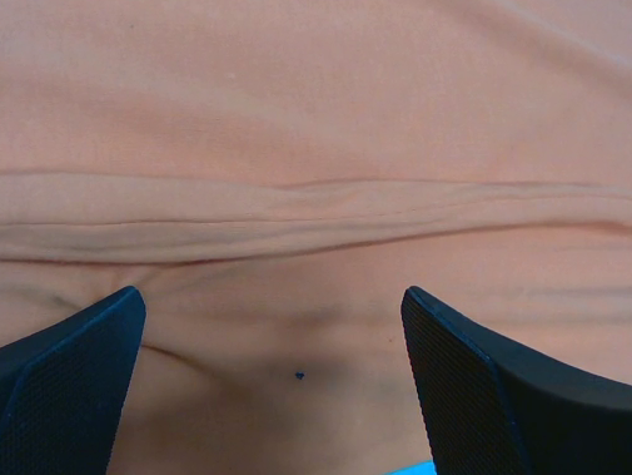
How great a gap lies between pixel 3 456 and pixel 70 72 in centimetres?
12.2

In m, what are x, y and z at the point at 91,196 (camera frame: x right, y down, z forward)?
(-0.071, -0.013, 0.151)

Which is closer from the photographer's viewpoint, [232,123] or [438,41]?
[232,123]

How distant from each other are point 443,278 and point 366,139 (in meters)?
0.064

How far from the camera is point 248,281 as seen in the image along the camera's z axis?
0.549 ft

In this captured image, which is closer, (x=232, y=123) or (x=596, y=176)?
(x=232, y=123)

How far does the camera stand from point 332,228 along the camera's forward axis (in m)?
0.183

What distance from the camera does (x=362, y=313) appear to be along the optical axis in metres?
0.183

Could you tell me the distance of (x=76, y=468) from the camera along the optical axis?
103 mm

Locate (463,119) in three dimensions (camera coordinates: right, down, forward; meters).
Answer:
(0.064, -0.051, 0.218)

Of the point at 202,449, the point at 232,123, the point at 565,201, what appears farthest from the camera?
the point at 565,201

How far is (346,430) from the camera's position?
17.3cm

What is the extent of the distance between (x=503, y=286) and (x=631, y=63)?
0.519 ft

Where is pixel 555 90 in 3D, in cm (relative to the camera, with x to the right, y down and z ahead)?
(11.6, -7.1, 24.4)

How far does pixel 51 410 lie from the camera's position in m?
0.092

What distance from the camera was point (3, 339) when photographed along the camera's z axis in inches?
5.33

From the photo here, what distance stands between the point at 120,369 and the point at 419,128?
0.486ft

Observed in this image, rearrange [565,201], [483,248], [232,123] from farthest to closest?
[565,201] → [483,248] → [232,123]

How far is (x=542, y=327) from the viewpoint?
215mm

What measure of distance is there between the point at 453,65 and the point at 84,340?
18.8cm

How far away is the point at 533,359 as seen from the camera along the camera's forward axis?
0.092 m
